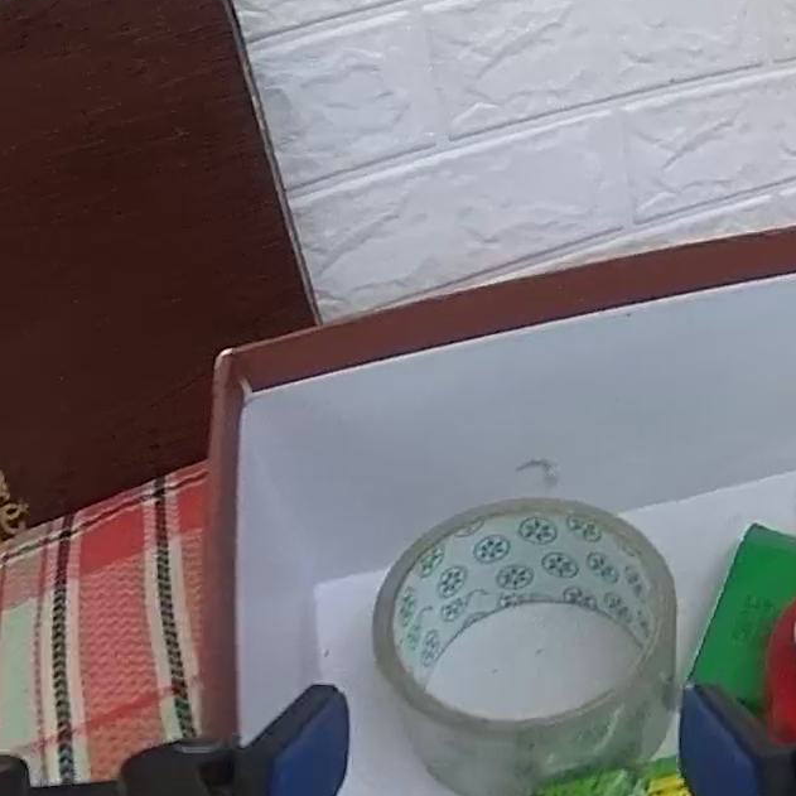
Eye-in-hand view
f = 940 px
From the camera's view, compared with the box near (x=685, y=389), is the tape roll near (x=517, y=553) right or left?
Left.
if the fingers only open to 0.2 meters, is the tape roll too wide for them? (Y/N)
N.
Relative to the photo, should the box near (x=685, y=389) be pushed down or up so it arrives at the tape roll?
Down.
